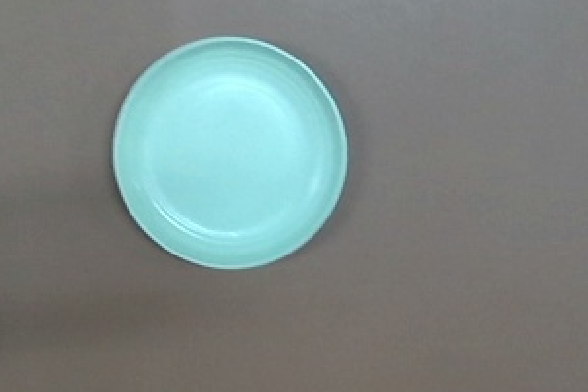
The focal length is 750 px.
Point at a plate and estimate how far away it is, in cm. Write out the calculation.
Position in the image: (228, 129)
Edge pixels: (113, 153), (345, 153)
Size in pixels = 345 - 113 = 232 px
True size ≈ 19.8 cm
Depth = focal length × true size / size in pixels = 750 × 19.8 / 232 = 64.0 cm
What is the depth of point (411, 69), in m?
0.65
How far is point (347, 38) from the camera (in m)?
0.64
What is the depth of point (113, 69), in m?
0.65
